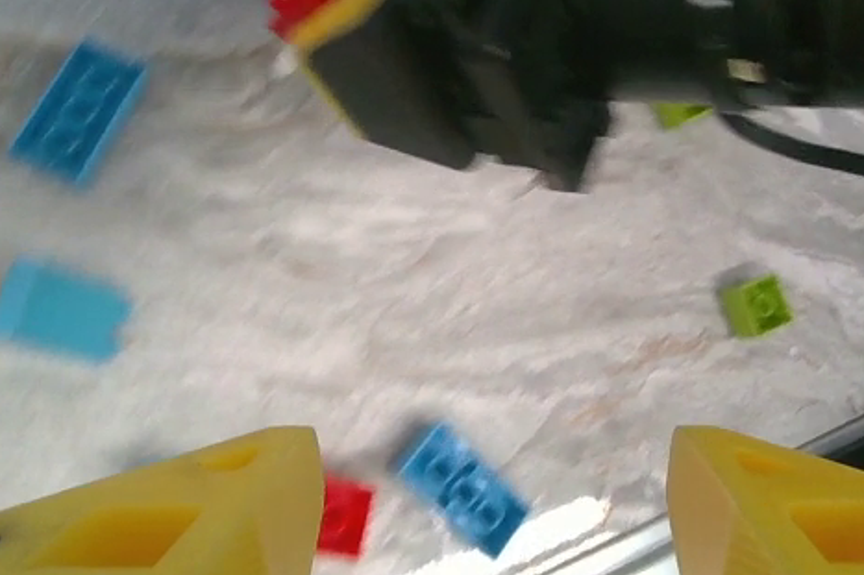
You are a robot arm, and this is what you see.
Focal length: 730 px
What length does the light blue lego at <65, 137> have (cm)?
about 6.0 cm
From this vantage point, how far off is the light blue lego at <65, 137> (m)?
about 0.319 m
